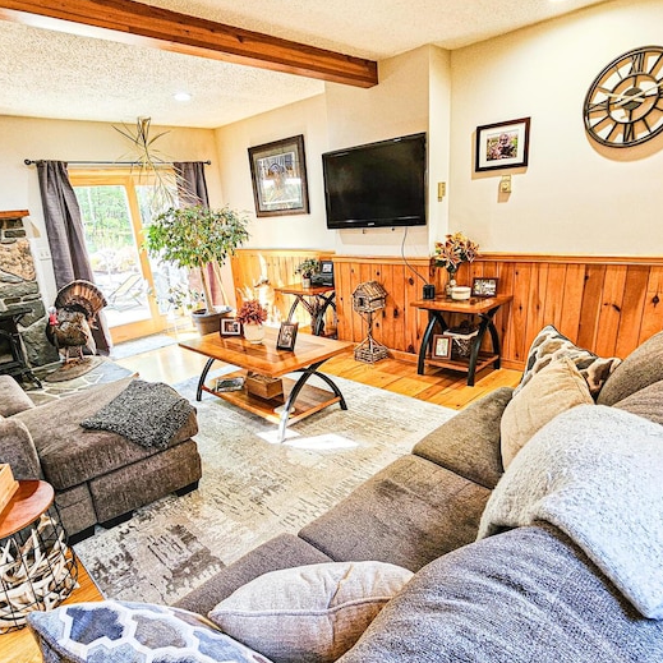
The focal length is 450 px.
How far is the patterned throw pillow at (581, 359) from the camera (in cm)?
166.9
